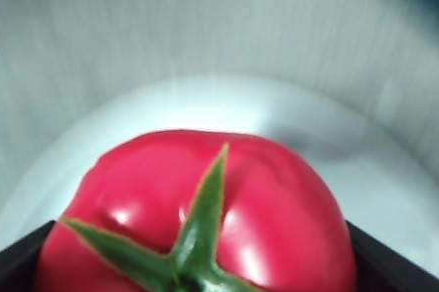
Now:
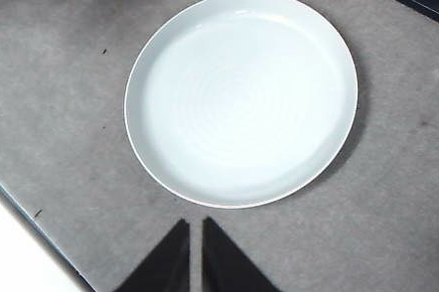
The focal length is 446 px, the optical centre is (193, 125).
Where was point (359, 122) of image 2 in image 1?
out of view
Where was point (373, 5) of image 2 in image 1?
out of view
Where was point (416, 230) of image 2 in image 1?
out of view
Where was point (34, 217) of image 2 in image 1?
out of view
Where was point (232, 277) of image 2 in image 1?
on the gripper
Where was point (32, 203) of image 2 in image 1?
out of view
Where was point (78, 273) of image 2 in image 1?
out of view
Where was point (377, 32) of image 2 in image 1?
out of view
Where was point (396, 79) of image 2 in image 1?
out of view
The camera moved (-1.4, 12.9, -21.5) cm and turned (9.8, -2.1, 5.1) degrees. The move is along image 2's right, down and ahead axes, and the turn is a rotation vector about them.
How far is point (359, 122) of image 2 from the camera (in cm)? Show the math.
Match in image 1: out of view, so can't triangulate
Depth ~ 34.0 cm
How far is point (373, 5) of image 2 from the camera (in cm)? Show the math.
Match in image 1: out of view, so can't triangulate
Depth ~ 36.8 cm
